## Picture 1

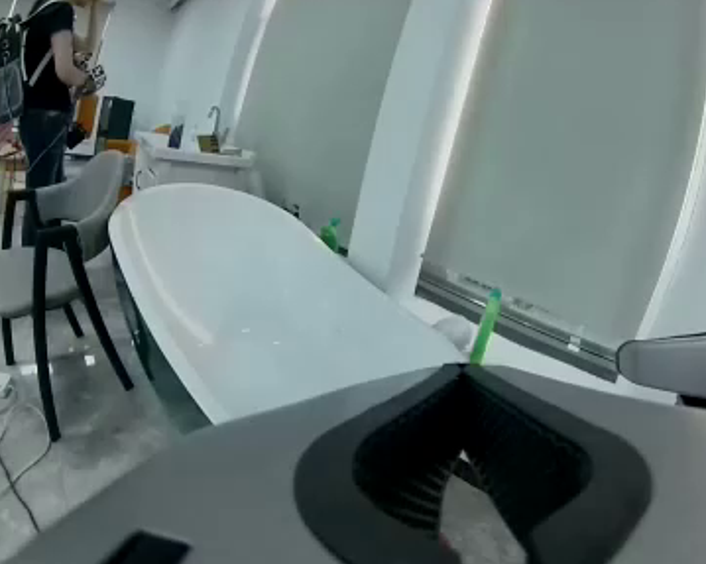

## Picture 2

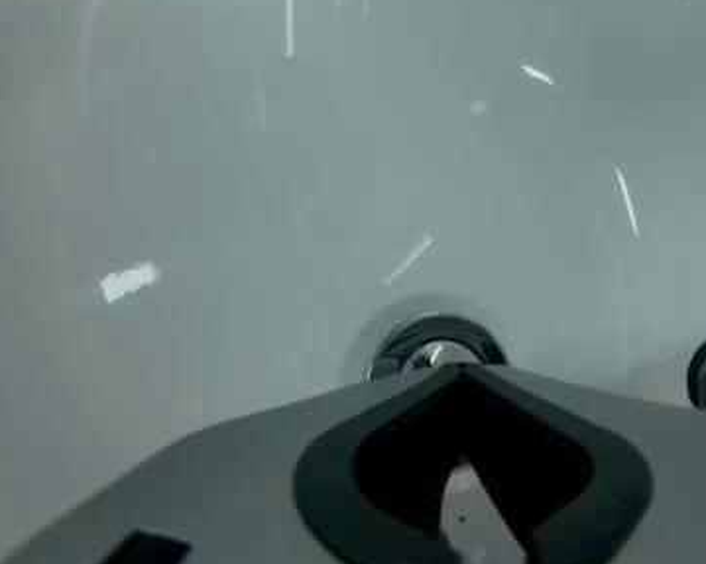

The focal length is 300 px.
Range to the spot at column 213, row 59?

0.14 m.

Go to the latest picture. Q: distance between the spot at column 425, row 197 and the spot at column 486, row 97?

0.08 m.

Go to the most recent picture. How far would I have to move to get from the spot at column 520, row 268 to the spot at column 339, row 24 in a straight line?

0.18 m.

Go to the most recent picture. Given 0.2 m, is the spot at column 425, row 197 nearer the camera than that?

Yes.

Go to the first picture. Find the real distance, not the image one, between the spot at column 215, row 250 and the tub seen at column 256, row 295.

0.24 m.

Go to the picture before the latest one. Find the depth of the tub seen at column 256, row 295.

1.26 m.

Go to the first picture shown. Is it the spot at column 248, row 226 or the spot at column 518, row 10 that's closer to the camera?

The spot at column 518, row 10.

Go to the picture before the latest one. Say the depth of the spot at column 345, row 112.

1.24 m.

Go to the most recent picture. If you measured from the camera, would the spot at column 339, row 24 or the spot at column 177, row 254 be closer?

The spot at column 177, row 254.

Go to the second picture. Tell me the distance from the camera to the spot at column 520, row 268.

0.13 m.

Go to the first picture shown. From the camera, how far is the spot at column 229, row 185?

1.49 m.

